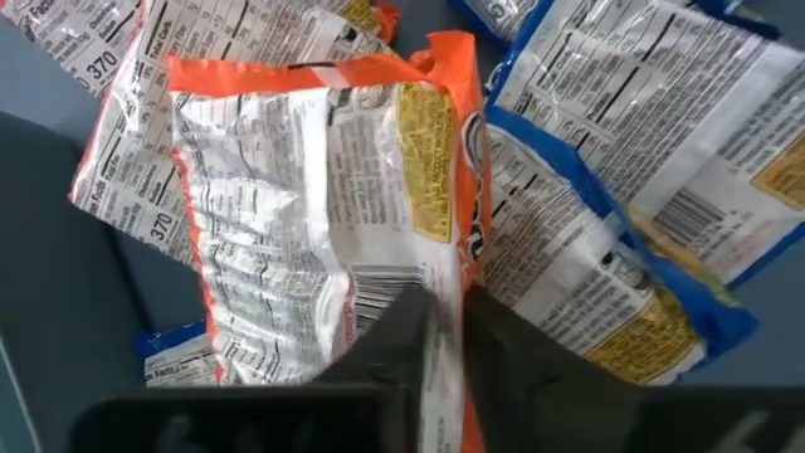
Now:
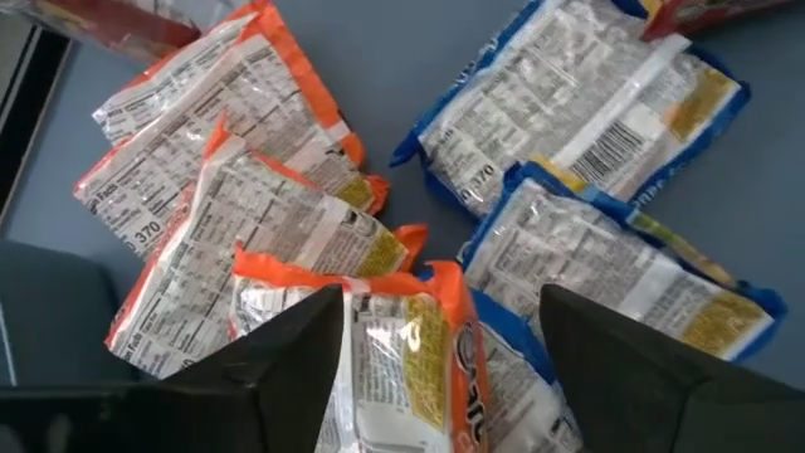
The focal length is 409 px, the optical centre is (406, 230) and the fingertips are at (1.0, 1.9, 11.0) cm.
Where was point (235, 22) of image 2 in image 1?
out of view
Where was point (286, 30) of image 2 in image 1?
out of view
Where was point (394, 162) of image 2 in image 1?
out of view
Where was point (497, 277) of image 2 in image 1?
[539, 99]
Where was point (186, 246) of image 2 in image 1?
[142, 65]
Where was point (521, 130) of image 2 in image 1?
out of view
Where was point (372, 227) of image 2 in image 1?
[377, 47]
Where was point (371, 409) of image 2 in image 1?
[361, 232]
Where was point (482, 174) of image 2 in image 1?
out of view
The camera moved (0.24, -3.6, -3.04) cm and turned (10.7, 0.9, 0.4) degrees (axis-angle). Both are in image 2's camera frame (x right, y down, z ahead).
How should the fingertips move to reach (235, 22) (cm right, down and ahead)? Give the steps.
Same point in image 1: out of view, so can't triangulate
Depth by eye ≈ 24.2 cm
Right of the camera ≈ -10.2 cm
Down from the camera ≈ -12.5 cm
Offset = (right, down, depth) - fingertips = (-10.2, -12.5, 24.2) - (1.0, 1.9, 11.0) = (-11.2, -14.4, 13.2) cm
If I closed now, would that point be between the fingertips? no
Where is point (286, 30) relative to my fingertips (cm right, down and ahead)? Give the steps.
Same point in image 1: out of view, so can't triangulate
Depth by eye ≈ 19.8 cm
Right of the camera = (x - centre x) * depth / focal length = (286 - 406) * 19.8 / 409 = -5.8 cm
Down from the camera = (y - centre y) * depth / focal length = (30 - 230) * 19.8 / 409 = -9.7 cm
Offset = (right, down, depth) - fingertips = (-5.8, -9.7, 19.8) - (1.0, 1.9, 11.0) = (-6.8, -11.6, 8.8) cm
If I closed now, would that point be between the fingertips? no
